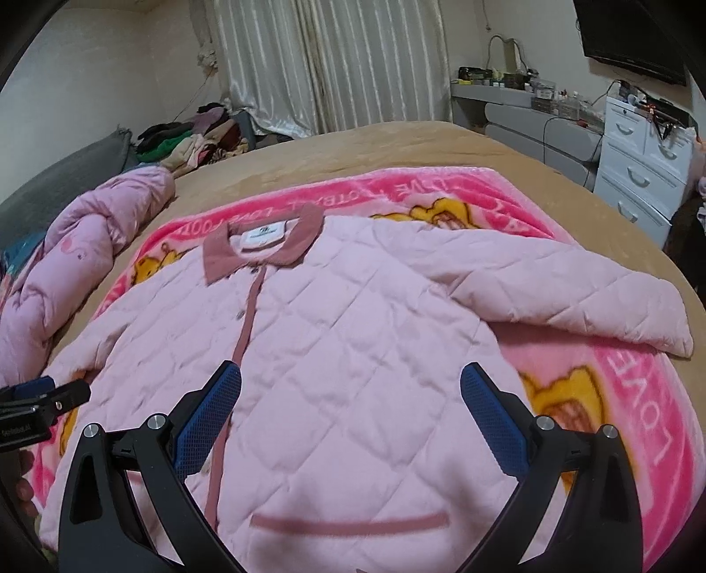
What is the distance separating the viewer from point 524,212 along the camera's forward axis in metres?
0.396

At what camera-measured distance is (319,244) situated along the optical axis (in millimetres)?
405

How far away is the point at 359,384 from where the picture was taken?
22.4cm

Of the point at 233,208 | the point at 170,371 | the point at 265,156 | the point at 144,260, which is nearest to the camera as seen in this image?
the point at 170,371

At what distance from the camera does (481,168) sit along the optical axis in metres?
0.601

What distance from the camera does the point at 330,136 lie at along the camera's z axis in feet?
4.188

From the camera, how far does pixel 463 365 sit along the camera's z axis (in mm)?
212

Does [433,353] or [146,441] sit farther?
[433,353]

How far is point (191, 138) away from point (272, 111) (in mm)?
934

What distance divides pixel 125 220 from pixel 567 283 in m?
1.193

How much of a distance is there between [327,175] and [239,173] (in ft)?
1.793

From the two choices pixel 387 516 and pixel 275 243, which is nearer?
pixel 387 516

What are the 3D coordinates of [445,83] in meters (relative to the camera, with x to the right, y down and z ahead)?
(0.922, -2.014, 1.948)

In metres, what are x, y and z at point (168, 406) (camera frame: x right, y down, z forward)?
(-0.197, 0.125, 0.223)

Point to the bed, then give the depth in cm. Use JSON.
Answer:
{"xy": [397, 146], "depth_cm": 90.3}

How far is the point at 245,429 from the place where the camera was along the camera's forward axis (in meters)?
0.201

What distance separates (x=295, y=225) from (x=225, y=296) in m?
0.187

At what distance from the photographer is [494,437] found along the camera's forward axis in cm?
7.3
